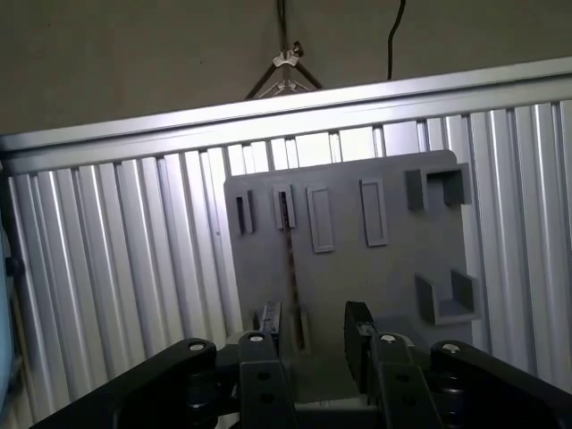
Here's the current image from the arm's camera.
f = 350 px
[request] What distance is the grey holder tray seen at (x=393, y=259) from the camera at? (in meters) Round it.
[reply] That's 0.31 m.
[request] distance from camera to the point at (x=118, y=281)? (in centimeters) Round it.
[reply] It's roughly 33 cm from the lens.
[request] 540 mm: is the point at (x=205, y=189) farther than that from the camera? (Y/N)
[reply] N.
